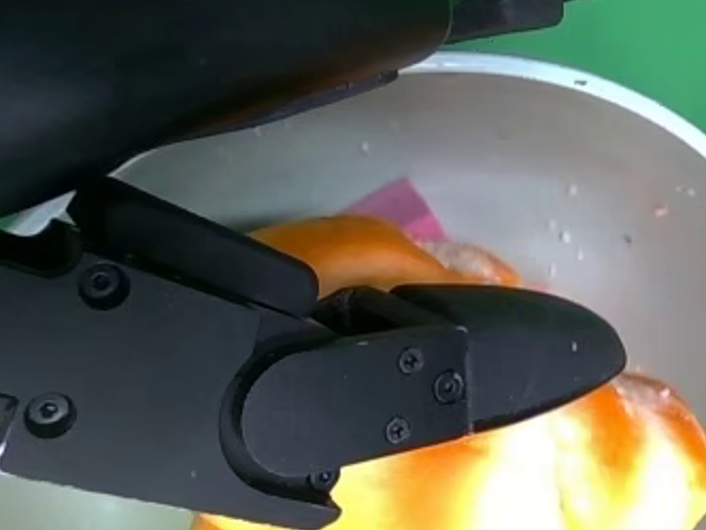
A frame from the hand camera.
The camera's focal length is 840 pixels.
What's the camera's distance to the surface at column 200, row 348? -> roughly 10 cm
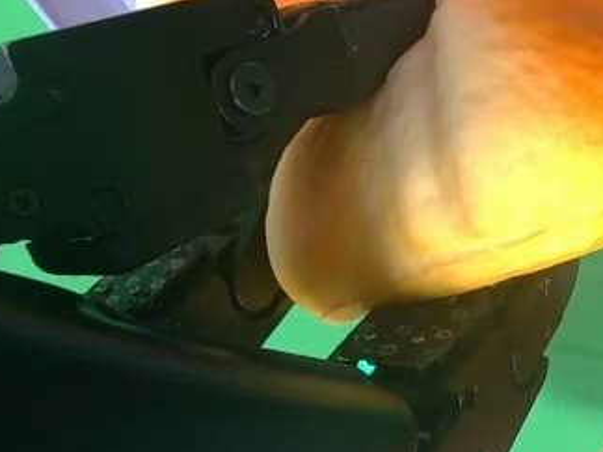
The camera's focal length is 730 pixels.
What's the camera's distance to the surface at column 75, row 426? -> roughly 7 cm
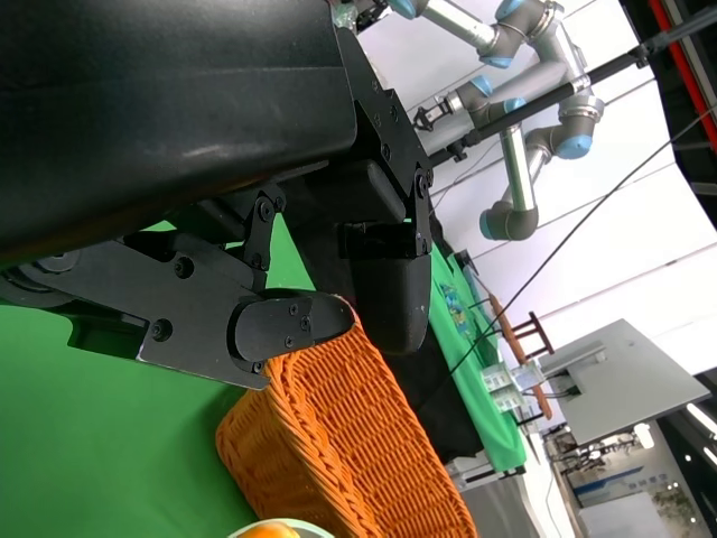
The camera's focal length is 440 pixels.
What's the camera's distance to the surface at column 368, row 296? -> roughly 19 cm
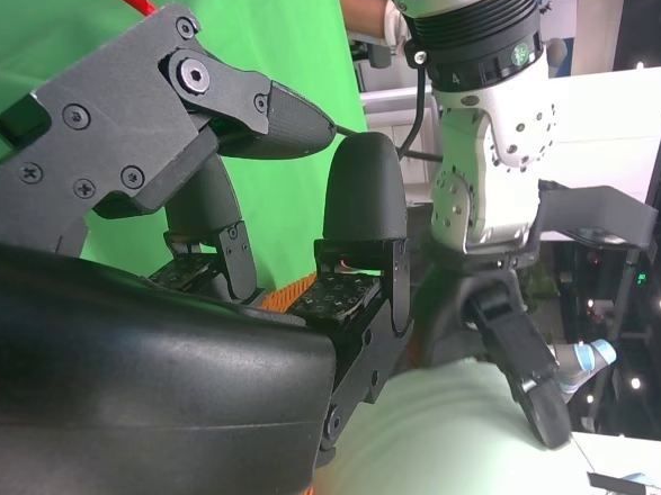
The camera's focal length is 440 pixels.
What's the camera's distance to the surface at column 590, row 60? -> roughly 396 cm
